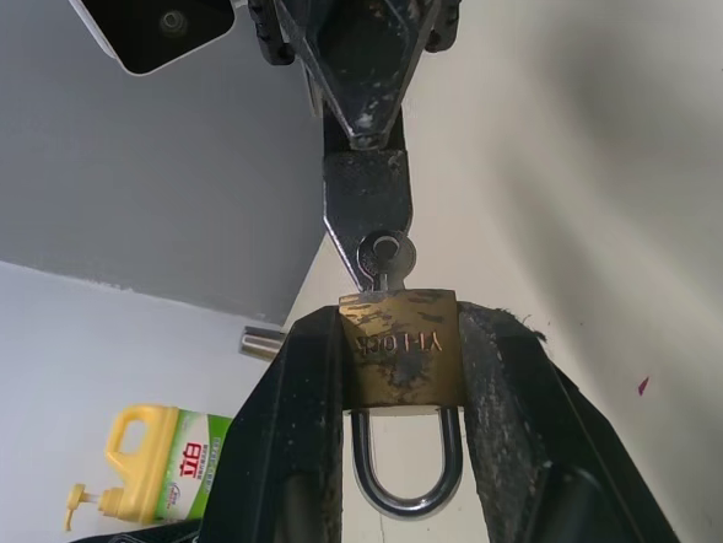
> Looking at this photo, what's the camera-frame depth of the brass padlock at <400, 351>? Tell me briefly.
Maybe 8.9 centimeters.
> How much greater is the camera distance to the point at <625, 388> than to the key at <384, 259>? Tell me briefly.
Around 5.6 centimeters, I think.
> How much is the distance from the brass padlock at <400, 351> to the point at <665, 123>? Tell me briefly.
About 15.4 centimeters.
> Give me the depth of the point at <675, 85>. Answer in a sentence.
The depth is 17.6 centimeters.
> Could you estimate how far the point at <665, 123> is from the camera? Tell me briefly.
17.7 centimeters, roughly.
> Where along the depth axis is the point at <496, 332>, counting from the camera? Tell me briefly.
Around 7.9 centimeters.
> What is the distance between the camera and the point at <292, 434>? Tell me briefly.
Somewhere near 6.2 centimeters.
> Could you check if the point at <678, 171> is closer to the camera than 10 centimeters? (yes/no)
no
